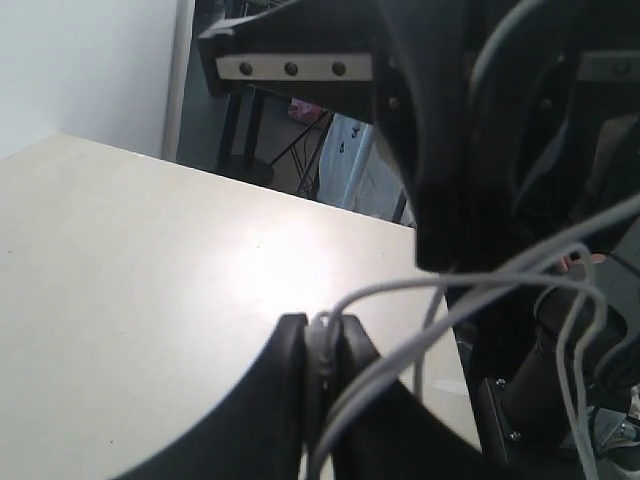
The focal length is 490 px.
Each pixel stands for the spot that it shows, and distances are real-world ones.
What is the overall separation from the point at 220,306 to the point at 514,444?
341 mm

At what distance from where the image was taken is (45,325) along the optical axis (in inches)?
19.52

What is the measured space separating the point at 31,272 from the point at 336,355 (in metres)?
0.565

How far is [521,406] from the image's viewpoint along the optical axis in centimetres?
48.5

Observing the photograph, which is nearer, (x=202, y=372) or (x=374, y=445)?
(x=374, y=445)

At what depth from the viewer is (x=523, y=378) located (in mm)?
491

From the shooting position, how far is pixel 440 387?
1.827 ft

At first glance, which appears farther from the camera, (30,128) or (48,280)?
(30,128)

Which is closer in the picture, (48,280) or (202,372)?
(202,372)

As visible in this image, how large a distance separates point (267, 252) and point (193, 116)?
2496mm

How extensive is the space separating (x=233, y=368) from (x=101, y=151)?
53.7 cm

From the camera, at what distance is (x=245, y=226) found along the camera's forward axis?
763 millimetres

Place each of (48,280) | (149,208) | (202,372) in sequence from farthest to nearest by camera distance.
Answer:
(149,208), (48,280), (202,372)

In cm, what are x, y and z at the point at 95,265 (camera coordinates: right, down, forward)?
(-26.7, 5.7, 59.4)

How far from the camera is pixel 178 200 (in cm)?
78.2

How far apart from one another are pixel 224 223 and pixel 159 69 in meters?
0.703

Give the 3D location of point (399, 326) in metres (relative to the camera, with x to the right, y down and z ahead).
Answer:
(0.105, 0.140, 0.637)

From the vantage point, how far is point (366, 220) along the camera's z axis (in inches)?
34.99

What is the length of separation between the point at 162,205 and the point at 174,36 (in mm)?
750

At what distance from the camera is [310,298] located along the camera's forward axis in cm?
64.1

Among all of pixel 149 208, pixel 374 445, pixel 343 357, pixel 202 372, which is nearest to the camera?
pixel 374 445

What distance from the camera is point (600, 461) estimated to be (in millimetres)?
496

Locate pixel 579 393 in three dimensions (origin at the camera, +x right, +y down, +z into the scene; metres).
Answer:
(0.227, 0.153, 0.433)
